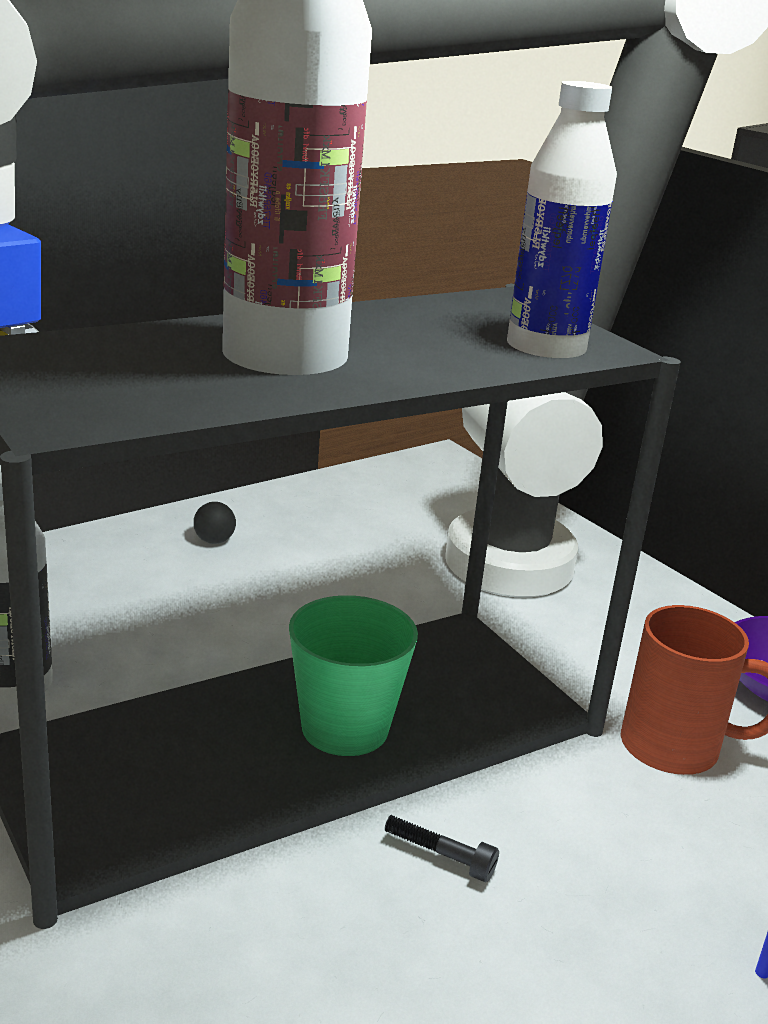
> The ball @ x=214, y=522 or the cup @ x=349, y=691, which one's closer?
the cup
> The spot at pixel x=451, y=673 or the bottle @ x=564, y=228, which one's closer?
the bottle @ x=564, y=228
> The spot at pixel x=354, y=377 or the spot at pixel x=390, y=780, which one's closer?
the spot at pixel x=354, y=377
